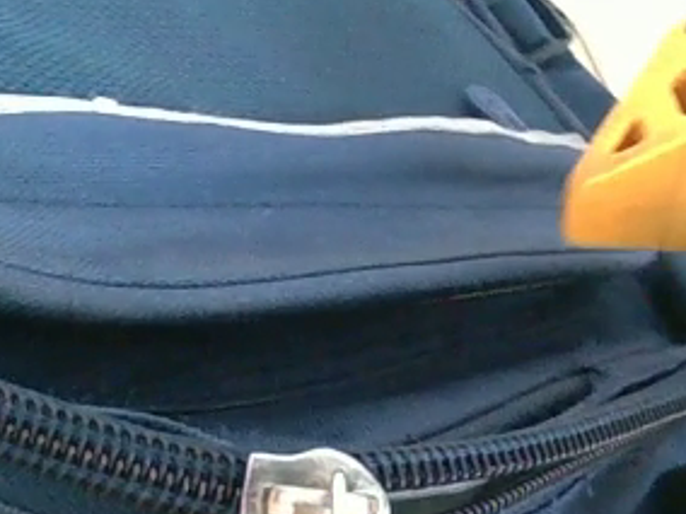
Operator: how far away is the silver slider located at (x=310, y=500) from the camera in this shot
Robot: 8.3 cm.
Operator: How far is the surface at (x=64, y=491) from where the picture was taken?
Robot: 8.9 cm.
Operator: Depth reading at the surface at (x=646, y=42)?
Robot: 53.4 cm.
